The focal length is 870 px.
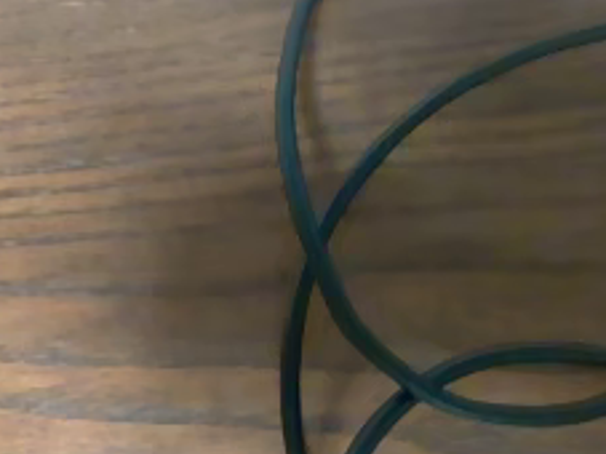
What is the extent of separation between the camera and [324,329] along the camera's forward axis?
21.4 cm

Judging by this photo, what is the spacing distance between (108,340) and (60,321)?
0.014 meters

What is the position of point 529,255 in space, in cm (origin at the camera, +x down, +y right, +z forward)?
(0.7, 5.2, 21.9)

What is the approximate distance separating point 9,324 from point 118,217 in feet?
0.132

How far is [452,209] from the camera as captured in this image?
8.79 inches

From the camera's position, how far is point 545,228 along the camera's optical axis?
22.1cm

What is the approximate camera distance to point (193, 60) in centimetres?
23.9

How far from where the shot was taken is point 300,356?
212 millimetres

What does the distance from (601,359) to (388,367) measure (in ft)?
0.155

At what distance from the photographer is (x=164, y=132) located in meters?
0.232

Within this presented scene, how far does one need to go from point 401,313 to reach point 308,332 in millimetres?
23

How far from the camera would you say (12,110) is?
0.772 ft

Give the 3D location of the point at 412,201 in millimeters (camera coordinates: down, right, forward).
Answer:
(-6, 26, 224)

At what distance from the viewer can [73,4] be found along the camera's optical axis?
24.5 centimetres

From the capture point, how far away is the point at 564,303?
21.5 centimetres

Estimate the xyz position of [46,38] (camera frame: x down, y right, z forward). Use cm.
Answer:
(-5.3, -7.3, 24.2)

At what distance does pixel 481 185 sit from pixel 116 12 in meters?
0.110
